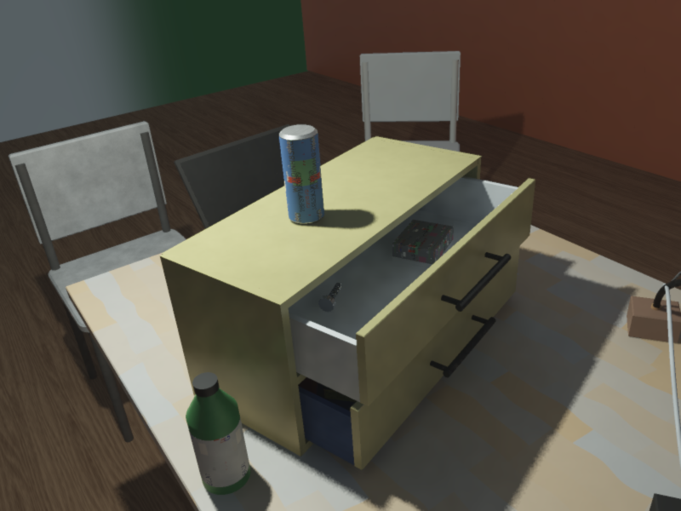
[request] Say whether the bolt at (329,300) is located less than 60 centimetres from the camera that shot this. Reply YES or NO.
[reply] NO
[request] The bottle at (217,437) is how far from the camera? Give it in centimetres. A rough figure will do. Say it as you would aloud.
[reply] seventy-five centimetres
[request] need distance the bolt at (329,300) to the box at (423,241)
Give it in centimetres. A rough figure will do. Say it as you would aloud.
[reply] twenty-one centimetres
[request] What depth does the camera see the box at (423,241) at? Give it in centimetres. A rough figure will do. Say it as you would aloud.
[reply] one hundred one centimetres
